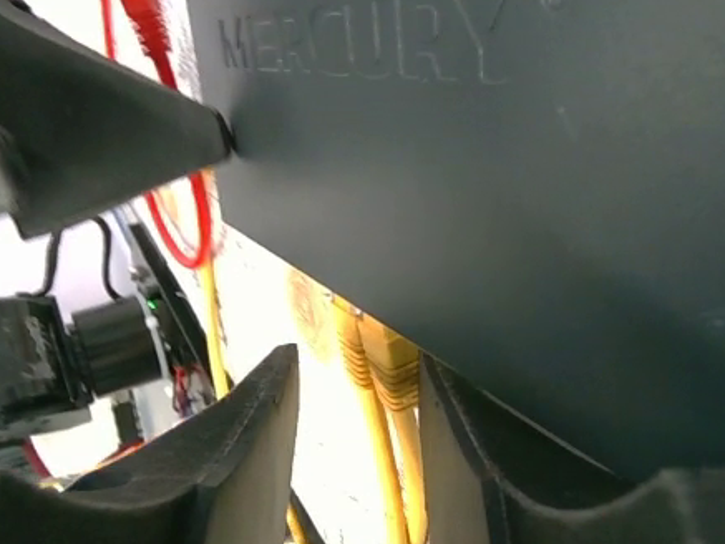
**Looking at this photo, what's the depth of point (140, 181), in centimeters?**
17.5 cm

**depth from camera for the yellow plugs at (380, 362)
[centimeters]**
15.5 cm

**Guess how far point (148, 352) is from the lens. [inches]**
17.1 in

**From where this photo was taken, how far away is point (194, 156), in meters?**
0.169 m

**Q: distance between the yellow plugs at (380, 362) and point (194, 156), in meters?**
0.072 m

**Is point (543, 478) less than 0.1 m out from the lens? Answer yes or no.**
Yes

